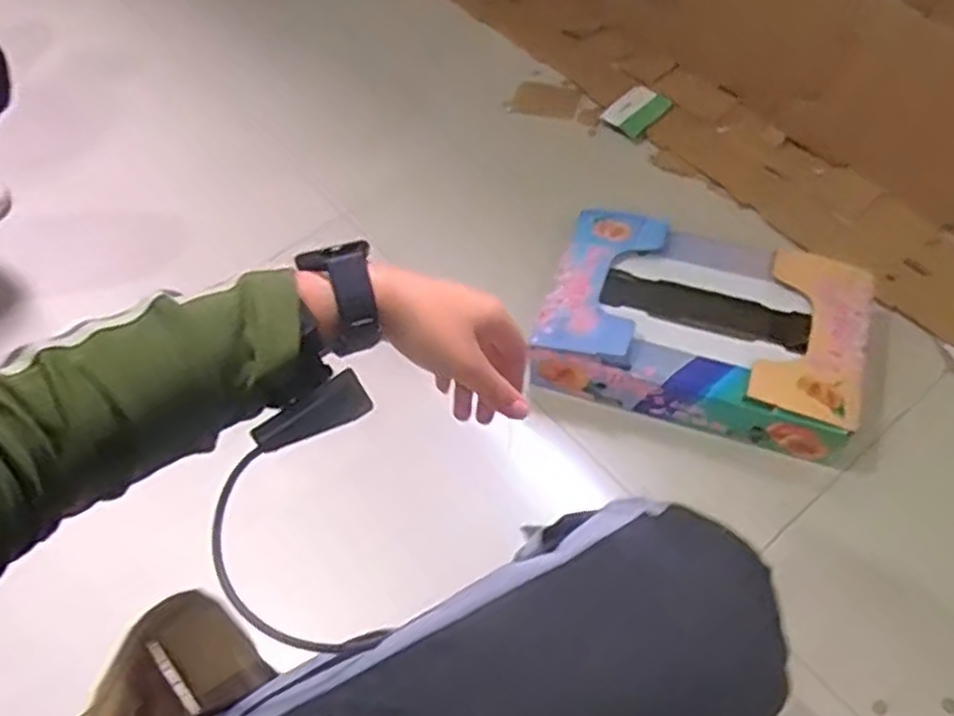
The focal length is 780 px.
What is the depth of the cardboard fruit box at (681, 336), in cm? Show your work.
Endpoints: (546, 295), (864, 384)
Real size ≈ 44.1 cm
Size in pixels = √((864 − 546)² + (384 − 295)²) = 330 px
Depth = focal length × real size ÷ size in pixels = 780 × 44.1 ÷ 330 = 104.2 cm
